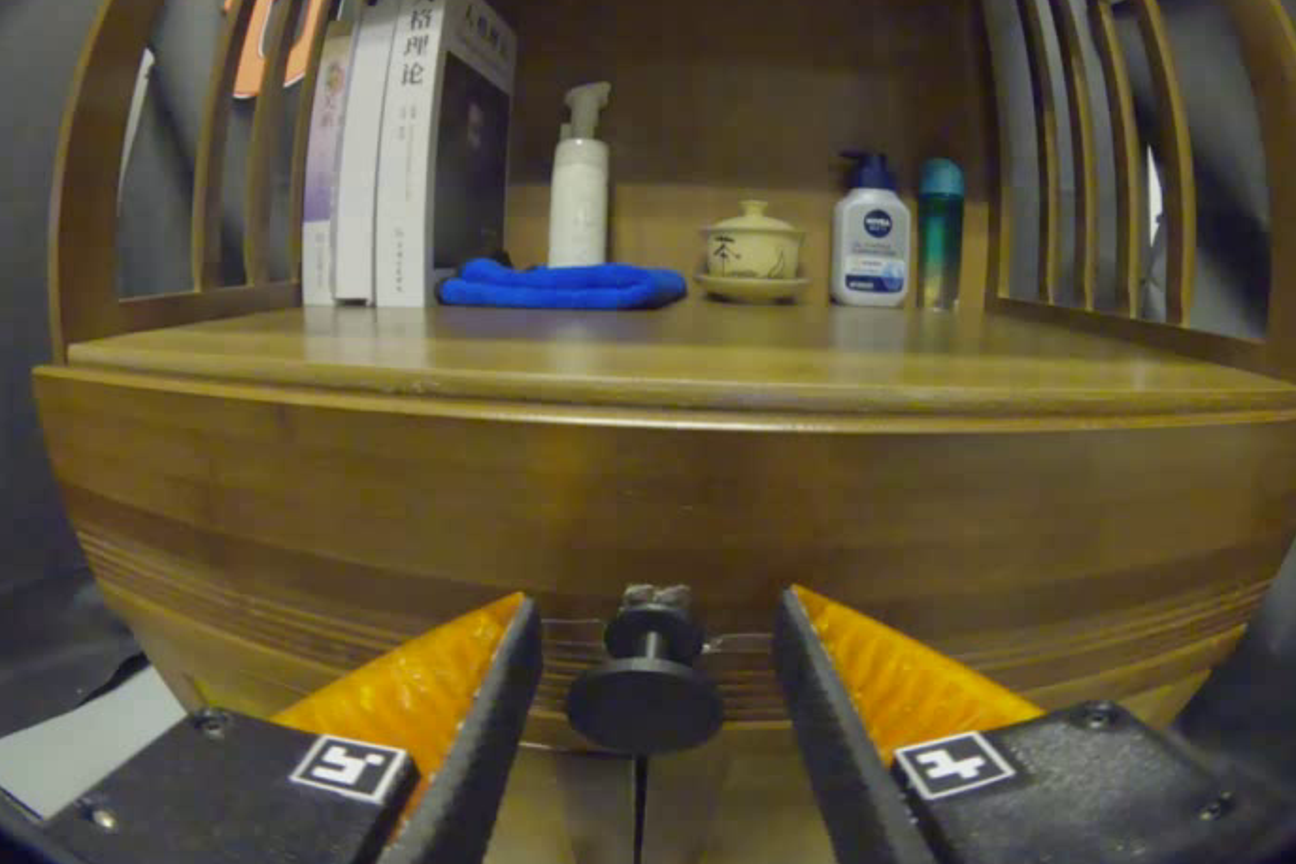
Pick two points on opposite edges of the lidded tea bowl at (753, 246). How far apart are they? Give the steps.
Physical size: about 6.8 cm
Edge pixels: (704, 252), (800, 252)
Size in the image = 800 - 704 = 96 px
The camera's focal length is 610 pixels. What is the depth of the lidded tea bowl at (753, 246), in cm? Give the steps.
Distance from the camera = focal length * physical size / size in the image = 610 * 6.8 / 96 = 43.2 cm
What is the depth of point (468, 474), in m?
0.146
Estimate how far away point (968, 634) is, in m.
0.150
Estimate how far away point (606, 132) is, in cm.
46.9
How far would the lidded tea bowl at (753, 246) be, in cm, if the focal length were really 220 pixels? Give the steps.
Distance from the camera = focal length * physical size / size in the image = 220 * 6.8 / 96 = 15.6 cm
